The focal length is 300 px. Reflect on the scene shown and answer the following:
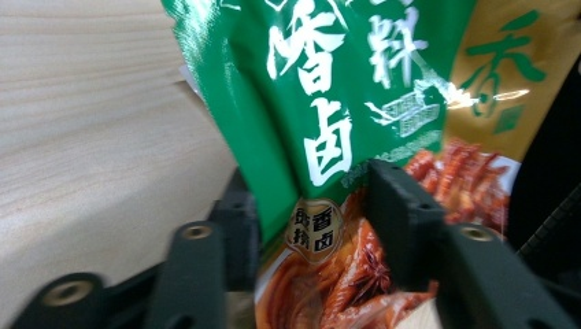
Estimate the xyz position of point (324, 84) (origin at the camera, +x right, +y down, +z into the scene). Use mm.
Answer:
(10, -23, 84)

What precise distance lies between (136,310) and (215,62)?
56 mm

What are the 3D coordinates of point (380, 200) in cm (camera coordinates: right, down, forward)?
(2.7, 1.1, 8.9)

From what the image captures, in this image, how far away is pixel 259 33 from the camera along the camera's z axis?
0.071 metres

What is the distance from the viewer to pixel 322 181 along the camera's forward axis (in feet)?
0.292

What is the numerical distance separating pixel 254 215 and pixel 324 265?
3.4 cm

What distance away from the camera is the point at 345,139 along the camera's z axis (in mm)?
92

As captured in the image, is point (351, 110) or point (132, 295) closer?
point (132, 295)

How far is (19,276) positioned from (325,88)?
0.383 feet

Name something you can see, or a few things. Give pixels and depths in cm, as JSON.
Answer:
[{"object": "bag", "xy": [322, 103], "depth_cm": 8.5}]

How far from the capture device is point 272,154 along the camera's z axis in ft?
0.270

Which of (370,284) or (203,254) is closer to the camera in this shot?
(203,254)

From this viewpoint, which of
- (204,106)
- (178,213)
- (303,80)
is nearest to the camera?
(303,80)

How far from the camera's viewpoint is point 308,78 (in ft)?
0.267

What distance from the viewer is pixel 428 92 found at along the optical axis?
4.26 inches

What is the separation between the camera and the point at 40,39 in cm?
13.9

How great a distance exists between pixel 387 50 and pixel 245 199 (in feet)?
0.208

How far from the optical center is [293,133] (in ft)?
0.266
